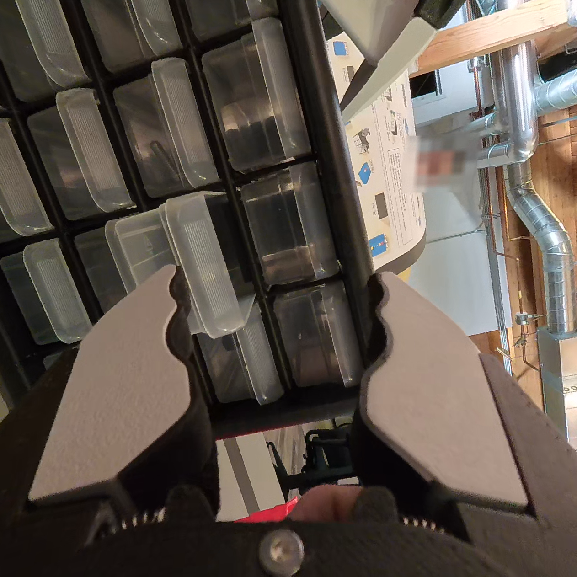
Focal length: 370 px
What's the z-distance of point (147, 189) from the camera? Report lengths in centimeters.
I'd estimate 18.7 centimeters.

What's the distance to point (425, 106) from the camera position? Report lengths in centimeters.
About 375.8 centimeters.

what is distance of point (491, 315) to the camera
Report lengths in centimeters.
That's 482.4 centimeters.

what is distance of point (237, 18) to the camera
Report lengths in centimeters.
Close to 16.7 centimeters.

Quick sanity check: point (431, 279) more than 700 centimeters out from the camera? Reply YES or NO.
NO.

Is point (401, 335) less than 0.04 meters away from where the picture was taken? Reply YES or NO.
NO.

